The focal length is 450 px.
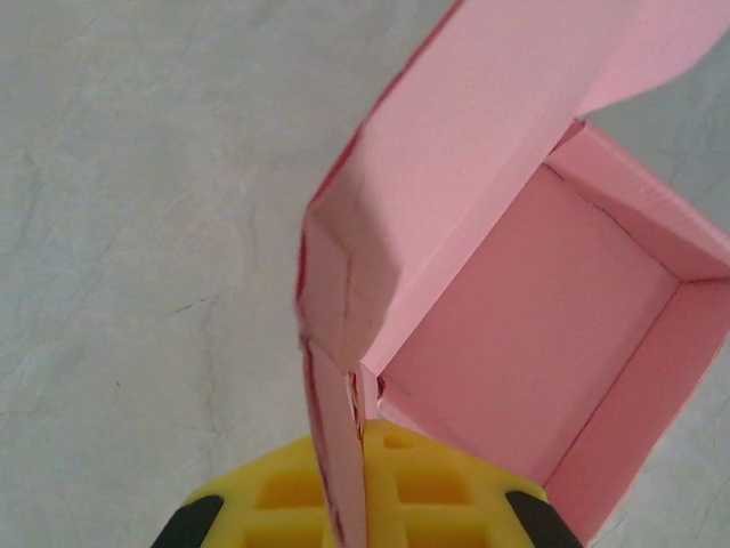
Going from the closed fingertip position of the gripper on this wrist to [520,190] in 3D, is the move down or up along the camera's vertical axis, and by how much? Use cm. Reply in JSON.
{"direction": "up", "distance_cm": 8.0}

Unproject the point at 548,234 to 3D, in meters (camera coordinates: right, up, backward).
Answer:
(0.098, 0.021, -0.231)

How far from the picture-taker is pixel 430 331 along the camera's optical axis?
8.85 inches

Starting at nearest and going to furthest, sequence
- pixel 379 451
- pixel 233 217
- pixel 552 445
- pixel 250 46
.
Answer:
pixel 379 451 → pixel 552 445 → pixel 233 217 → pixel 250 46

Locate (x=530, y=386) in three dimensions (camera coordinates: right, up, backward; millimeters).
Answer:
(85, -54, -219)

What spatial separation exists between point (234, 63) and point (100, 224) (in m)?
0.125

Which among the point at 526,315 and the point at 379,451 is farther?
the point at 526,315

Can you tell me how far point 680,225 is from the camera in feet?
0.658

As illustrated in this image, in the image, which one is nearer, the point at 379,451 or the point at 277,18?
the point at 379,451

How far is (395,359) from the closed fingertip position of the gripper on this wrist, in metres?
0.128

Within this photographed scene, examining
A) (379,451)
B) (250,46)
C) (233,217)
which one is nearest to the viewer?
(379,451)

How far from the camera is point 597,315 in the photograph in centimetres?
22.4

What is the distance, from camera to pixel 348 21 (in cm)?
27.7

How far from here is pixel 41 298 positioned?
24.5 centimetres

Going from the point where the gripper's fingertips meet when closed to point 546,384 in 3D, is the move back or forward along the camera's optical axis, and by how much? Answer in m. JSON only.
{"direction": "forward", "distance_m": 0.126}

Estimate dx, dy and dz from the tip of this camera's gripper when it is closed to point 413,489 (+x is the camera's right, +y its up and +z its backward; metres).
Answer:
(0.008, 0.001, 0.022)

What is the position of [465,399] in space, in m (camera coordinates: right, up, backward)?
(0.052, -0.060, -0.217)

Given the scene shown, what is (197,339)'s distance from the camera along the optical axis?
237 mm

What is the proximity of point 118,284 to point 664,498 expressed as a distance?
0.298 metres

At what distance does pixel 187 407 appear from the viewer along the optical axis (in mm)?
230

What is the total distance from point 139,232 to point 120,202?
0.023m

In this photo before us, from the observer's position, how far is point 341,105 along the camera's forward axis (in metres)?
0.264

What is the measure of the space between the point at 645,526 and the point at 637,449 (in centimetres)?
5.1

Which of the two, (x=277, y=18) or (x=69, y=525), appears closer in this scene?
(x=69, y=525)

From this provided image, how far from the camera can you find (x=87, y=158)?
10.35 inches

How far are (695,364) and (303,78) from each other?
0.821 ft

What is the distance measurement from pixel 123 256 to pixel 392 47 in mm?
200
